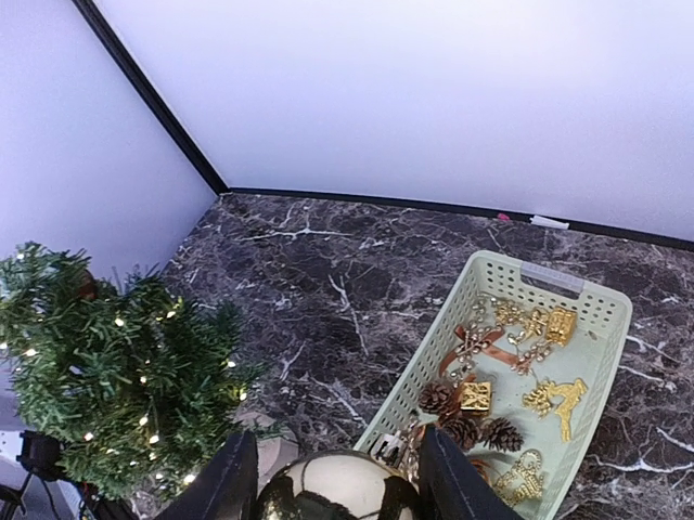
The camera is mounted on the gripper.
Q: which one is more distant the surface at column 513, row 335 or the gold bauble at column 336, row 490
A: The surface at column 513, row 335.
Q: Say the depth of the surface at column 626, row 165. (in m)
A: 0.392 m.
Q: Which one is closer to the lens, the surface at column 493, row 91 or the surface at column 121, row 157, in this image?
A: The surface at column 493, row 91.
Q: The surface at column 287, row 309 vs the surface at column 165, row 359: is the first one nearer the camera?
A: No.
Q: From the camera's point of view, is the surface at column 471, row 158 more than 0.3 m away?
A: Yes.
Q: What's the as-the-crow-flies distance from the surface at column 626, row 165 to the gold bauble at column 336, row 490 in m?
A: 0.541 m.
